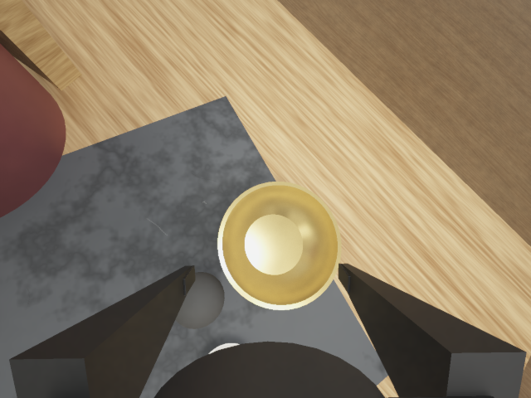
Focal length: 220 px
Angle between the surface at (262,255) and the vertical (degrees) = 90
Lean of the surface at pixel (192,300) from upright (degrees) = 81
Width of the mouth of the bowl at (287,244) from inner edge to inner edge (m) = 0.101
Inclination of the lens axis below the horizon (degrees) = 73
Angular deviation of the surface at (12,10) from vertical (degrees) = 0
